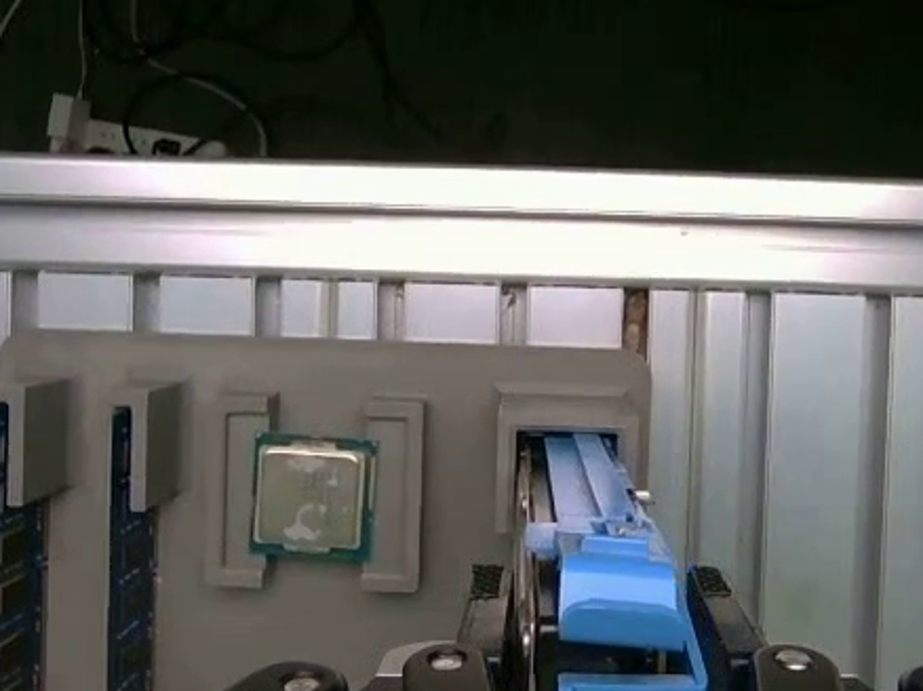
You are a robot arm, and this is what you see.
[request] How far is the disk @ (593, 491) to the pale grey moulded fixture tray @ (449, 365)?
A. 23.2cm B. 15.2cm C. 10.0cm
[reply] C
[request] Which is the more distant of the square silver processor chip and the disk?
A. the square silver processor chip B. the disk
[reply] A
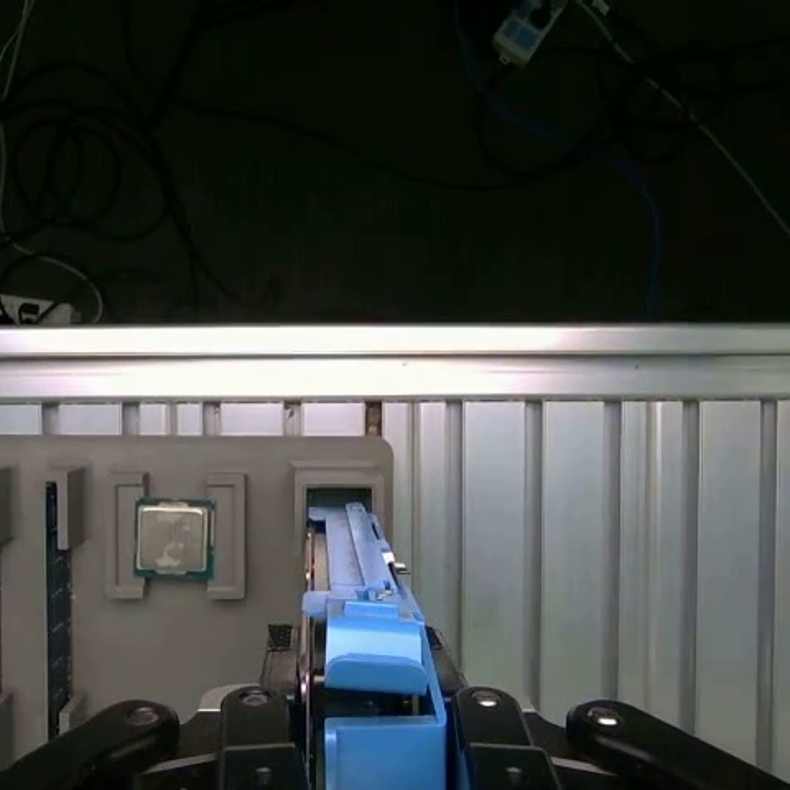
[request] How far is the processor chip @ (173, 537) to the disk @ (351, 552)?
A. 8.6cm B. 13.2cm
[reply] B
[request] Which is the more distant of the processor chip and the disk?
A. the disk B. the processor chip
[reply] B
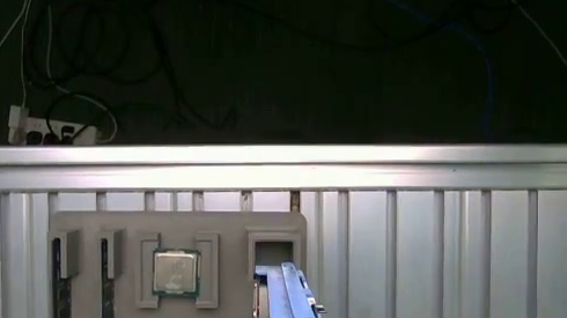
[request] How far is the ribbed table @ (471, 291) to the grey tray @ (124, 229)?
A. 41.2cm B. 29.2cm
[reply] B
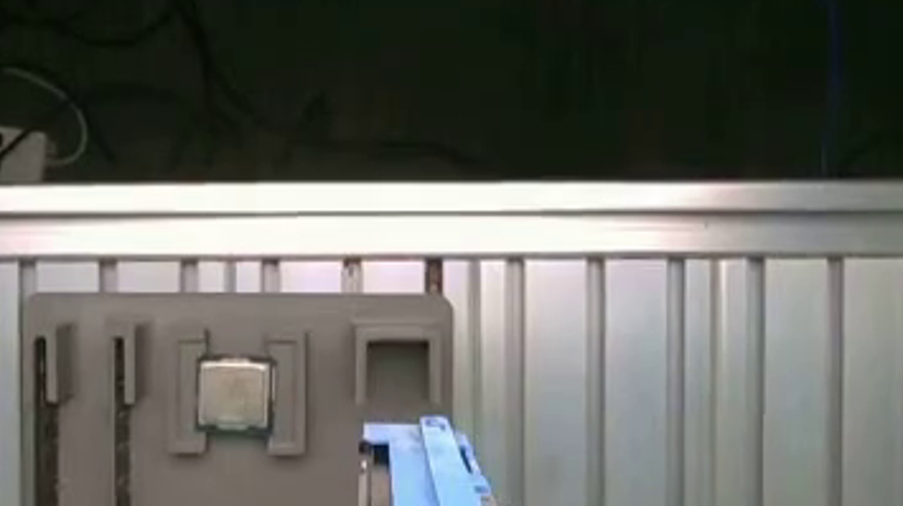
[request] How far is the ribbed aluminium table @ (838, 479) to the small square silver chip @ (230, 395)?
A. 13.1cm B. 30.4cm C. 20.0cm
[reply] B
